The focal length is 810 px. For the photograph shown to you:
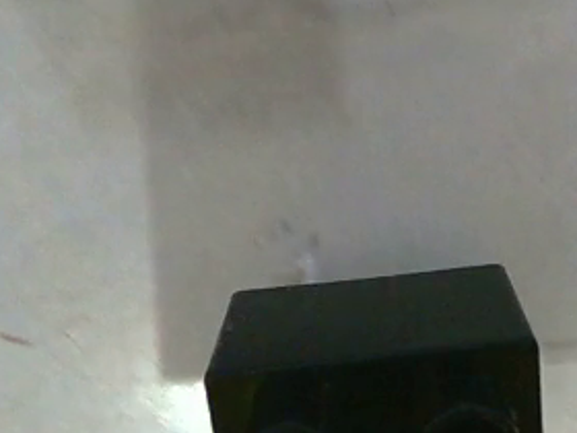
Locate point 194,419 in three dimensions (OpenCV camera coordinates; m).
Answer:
(-0.013, 0.028, 0.116)

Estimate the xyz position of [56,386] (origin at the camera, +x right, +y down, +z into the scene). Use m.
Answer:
(-0.031, 0.023, 0.116)

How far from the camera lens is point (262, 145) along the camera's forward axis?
0.10 m

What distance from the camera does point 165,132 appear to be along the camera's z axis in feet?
0.34

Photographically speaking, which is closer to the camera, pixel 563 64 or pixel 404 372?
pixel 404 372

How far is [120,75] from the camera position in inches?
4.02

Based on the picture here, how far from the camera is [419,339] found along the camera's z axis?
0.08 meters

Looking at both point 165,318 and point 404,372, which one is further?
point 165,318

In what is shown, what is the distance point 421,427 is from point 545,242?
3.9 cm

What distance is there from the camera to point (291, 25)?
0.323ft

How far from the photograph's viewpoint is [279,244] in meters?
0.11

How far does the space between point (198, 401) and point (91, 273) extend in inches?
0.91

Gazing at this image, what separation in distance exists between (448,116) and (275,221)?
0.086 feet

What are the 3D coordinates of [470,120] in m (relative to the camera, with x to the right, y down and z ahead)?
(0.023, -0.012, 0.100)

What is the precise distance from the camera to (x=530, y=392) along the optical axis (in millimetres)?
74

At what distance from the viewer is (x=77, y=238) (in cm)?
10.9

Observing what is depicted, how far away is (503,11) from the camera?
0.313 ft

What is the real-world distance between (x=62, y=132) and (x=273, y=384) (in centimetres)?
4.7
